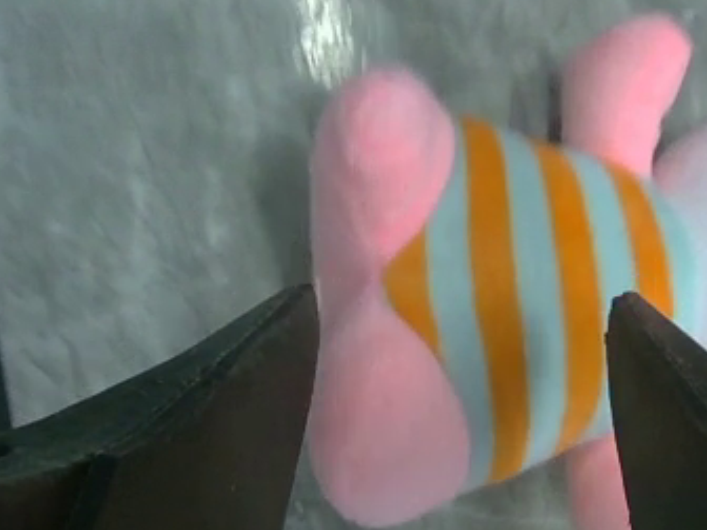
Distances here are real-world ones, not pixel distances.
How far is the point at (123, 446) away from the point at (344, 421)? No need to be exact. 0.09 m
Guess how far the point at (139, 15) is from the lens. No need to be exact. 0.21 m
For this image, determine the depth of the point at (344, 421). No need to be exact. 0.16 m
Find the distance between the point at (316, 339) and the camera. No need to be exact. 0.15 m
